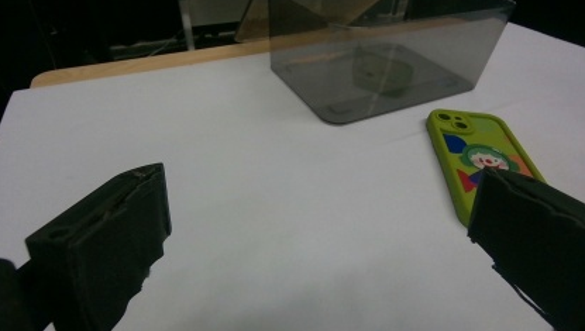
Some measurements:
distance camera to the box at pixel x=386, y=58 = 283mm
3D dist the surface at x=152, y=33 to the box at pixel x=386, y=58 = 1697mm
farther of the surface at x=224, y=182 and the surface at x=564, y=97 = the surface at x=564, y=97
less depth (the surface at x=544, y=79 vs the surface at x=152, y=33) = the surface at x=544, y=79
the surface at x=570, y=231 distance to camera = 61mm
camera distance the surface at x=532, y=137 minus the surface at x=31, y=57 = -768mm
